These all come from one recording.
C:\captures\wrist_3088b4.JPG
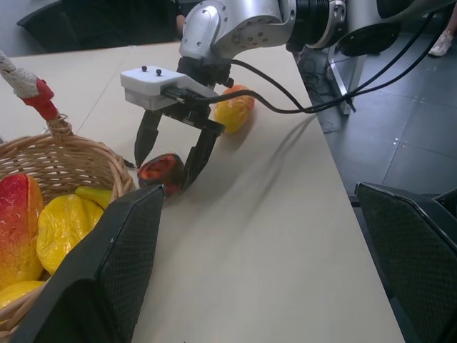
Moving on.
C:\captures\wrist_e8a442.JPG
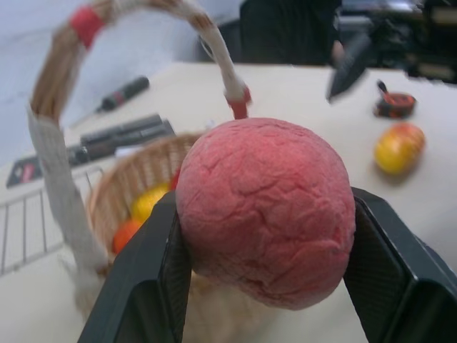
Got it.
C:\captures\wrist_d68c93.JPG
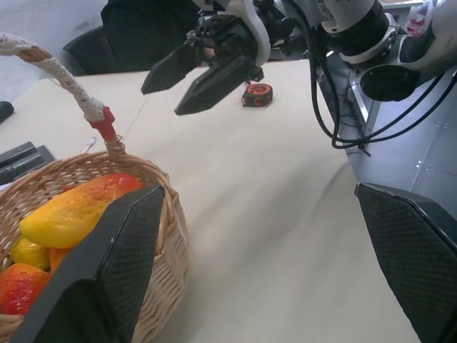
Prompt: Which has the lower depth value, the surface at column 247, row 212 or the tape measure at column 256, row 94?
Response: The surface at column 247, row 212

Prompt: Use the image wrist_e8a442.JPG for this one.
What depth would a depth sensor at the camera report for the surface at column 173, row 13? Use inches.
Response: About 6.9 in

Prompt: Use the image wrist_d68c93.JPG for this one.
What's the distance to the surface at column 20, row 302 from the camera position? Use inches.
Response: About 9.0 in

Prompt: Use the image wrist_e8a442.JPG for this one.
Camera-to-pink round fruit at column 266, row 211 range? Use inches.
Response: About 2.5 in

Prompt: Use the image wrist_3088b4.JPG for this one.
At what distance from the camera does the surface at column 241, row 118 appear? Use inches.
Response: About 15.9 in

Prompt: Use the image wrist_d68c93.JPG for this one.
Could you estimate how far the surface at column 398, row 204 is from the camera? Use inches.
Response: About 3.0 in

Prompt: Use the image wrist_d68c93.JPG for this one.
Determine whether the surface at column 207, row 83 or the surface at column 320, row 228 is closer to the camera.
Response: The surface at column 207, row 83

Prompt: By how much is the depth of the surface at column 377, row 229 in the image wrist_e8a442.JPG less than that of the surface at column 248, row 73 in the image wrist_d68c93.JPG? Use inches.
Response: 6.4 in

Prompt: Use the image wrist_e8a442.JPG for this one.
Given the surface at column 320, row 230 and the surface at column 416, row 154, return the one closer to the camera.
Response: The surface at column 320, row 230

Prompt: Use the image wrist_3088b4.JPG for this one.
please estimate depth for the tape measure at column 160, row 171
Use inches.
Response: About 12.6 in

